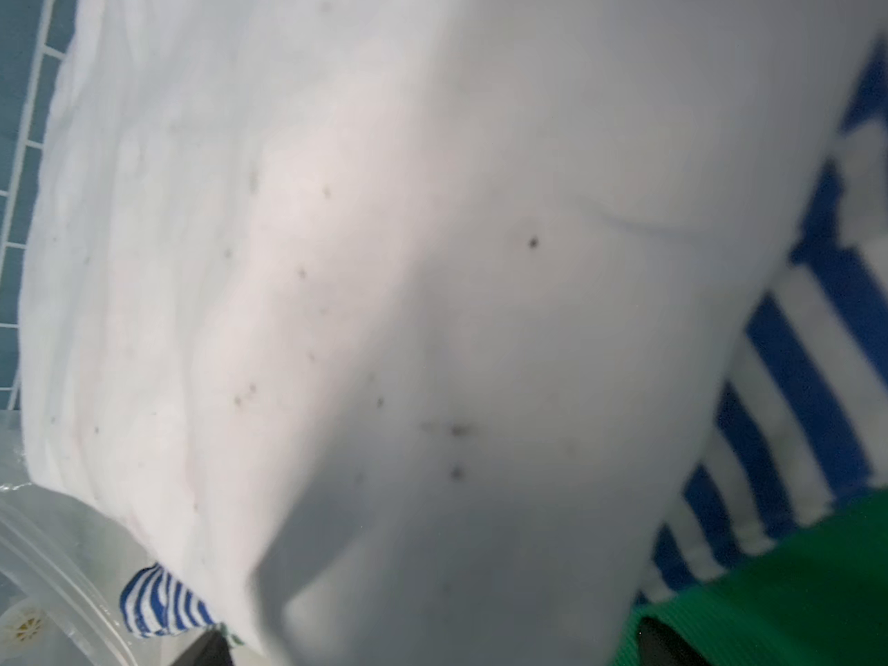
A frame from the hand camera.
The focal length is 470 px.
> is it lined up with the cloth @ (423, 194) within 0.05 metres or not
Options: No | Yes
No
